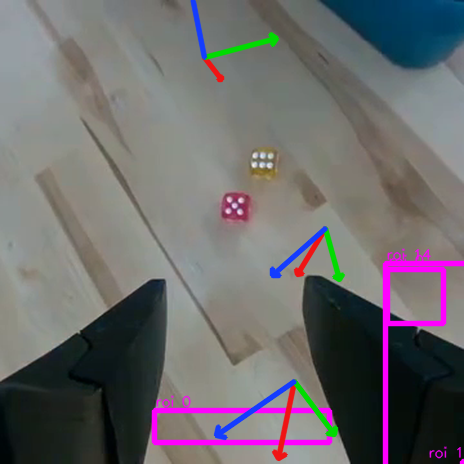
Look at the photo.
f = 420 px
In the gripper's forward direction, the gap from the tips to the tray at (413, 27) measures 10.3 cm.
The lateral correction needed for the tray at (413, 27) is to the right.
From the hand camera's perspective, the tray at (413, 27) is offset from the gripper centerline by 7.4 cm up.
